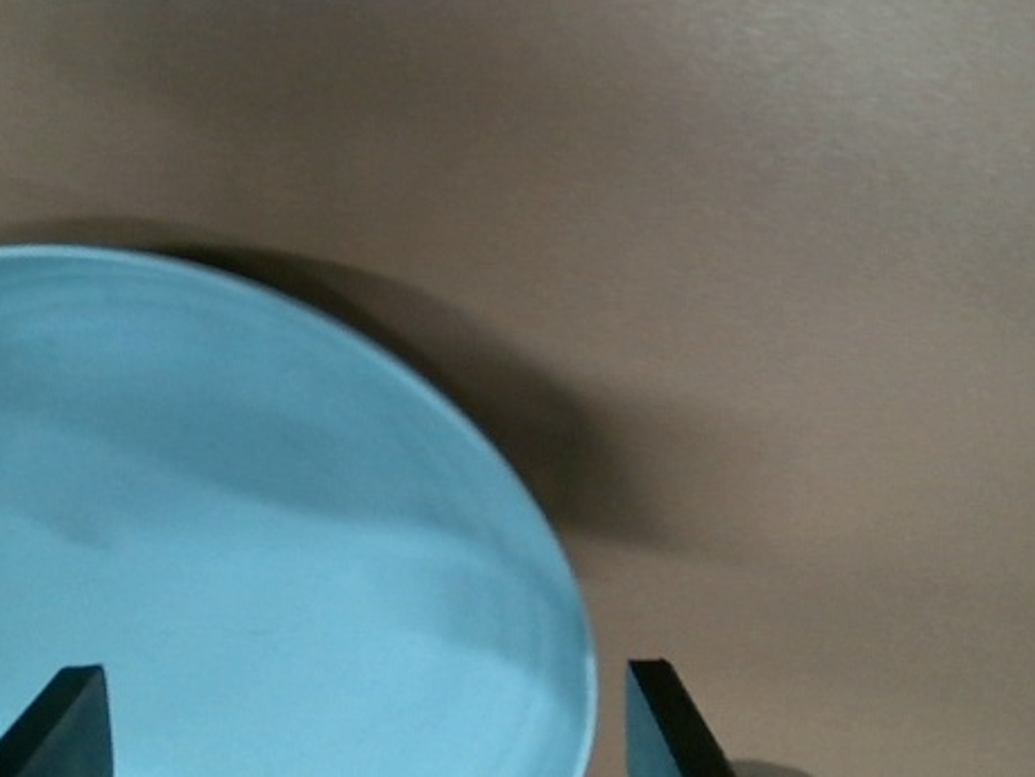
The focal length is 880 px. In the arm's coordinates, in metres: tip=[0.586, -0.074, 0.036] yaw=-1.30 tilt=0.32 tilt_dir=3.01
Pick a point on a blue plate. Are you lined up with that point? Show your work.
Blue plate: pixel (7, 465)
Going straight down, the gripper lands at: (398, 561)
Error right in the picture ≈ -0.089 m
Error up in the picture ≈ 0.019 m
Picture right, in the arm's axes = (cos(yaw), sin(yaw)) = (cos(-1.30), sin(-1.30)) = (0.267, -0.964)
Picture up, in the arm's axes = (-sin(yaw), cos(yaw)) = (0.964, 0.267)
Move = error right * picture right + error up * picture up = -0.089 * (0.267, -0.964) + 0.019 * (0.964, 0.267) = (-0.005, 0.091) m
New position = tip + move = (0.586, -0.074) + (-0.005, 0.091) = (0.581, 0.017) m
Distance to move = sqrt((-0.005)^2 + 0.091^2) = 0.091 m
Lined up (within 0.02 m)? 0.091 >= 0.02, so no
